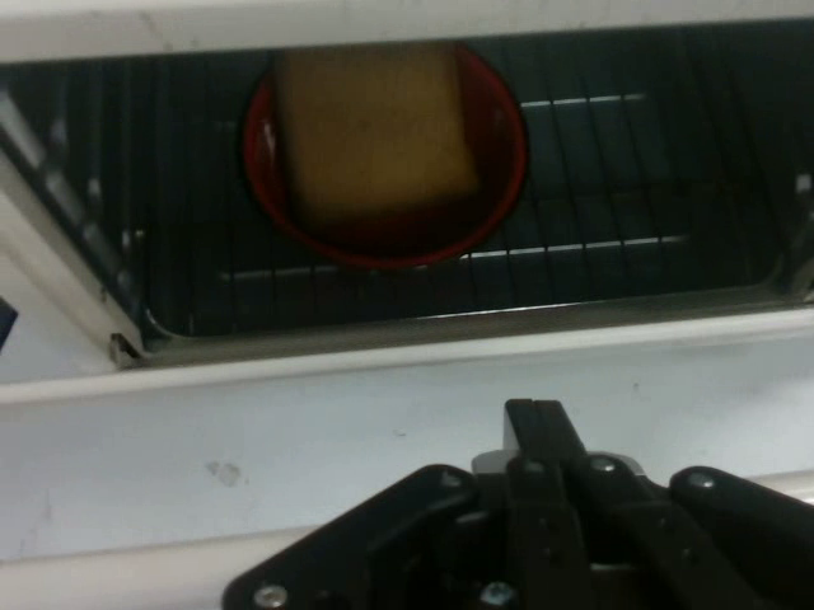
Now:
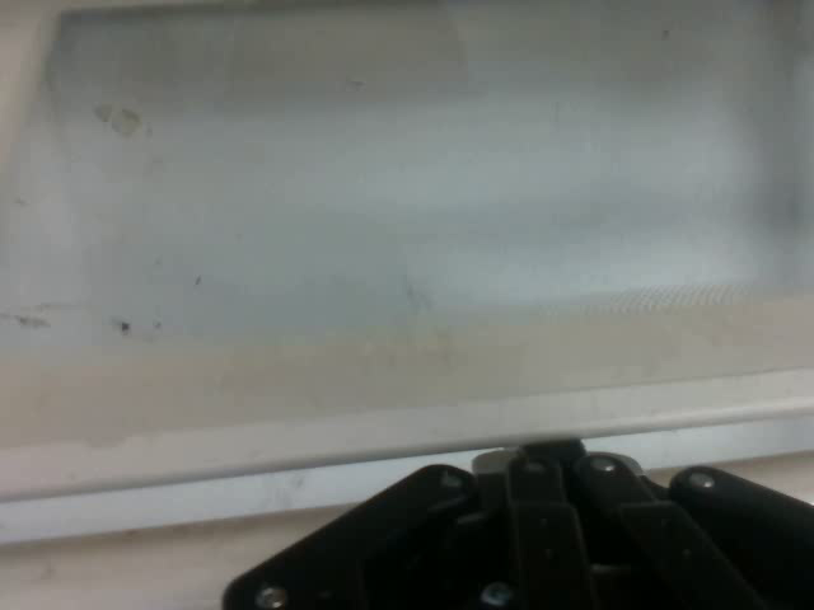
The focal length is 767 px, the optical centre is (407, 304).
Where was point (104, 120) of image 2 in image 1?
[212, 475]
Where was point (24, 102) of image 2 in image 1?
[151, 461]
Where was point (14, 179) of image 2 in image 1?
[145, 529]
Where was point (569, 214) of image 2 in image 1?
hidden
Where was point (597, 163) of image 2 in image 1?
hidden
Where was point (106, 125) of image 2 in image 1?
[213, 479]
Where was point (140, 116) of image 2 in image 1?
[239, 471]
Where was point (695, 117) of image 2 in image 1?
[660, 462]
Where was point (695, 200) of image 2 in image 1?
hidden
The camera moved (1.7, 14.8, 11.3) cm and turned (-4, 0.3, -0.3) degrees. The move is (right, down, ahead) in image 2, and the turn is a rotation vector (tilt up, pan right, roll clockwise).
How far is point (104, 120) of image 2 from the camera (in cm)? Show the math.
Match in image 1: (212, 475)
Lens distortion: small
Without the rotation = (212, 475) rotated by (4, -0.3, 0.3) degrees = (210, 419)
Parallax in y = 419 - 120 = 299 px
Pixels from centre = 419 - 304 = 115 px
Depth = (focal length × move down - pixels from centre × move ahead) / parallax = (767 × 14.8 - 115 × 11.3) / 299 = (11351.6 - 1299.5) / 299 = 10052.1 / 299 = 33.6 cm
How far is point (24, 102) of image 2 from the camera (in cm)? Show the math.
Match in image 1: (151, 461)
Lens distortion: small
Without the rotation = (151, 461) rotated by (4, -0.3, 0.3) degrees = (149, 405)
Parallax in y = 405 - 102 = 303 px
Pixels from centre = 405 - 304 = 101 px
Depth = (focal length × move down - pixels from centre × move ahead) / parallax = (767 × 14.8 - 101 × 11.3) / 303 = (11351.6 - 1141.3) / 303 = 10210.3 / 303 = 33.7 cm
